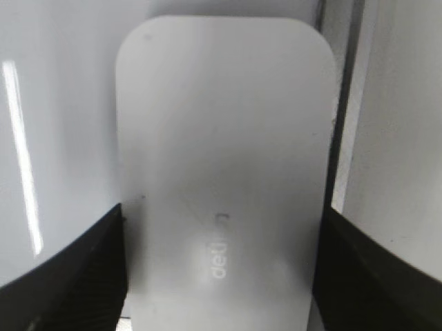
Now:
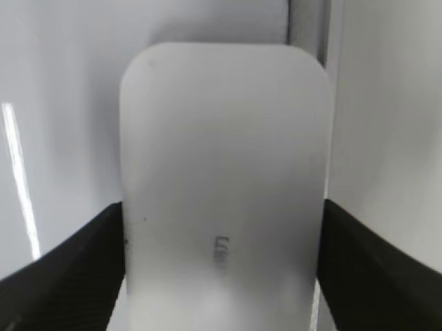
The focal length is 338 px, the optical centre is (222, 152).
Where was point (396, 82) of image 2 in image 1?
out of view
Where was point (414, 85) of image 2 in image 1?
out of view
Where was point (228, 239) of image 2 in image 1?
moved
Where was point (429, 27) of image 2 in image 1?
out of view
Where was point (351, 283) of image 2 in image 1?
on the gripper
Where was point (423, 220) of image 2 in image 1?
out of view
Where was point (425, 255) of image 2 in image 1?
out of view
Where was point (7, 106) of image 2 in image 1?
out of view
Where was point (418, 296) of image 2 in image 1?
on the gripper
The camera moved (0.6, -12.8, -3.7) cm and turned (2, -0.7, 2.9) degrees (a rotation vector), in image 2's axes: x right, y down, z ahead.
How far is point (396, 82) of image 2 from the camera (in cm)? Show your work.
In image 1: out of view, so can't triangulate
Depth by eye ≈ 12.3 cm
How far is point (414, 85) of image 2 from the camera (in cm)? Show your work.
In image 1: out of view, so can't triangulate
Depth by eye ≈ 12.3 cm
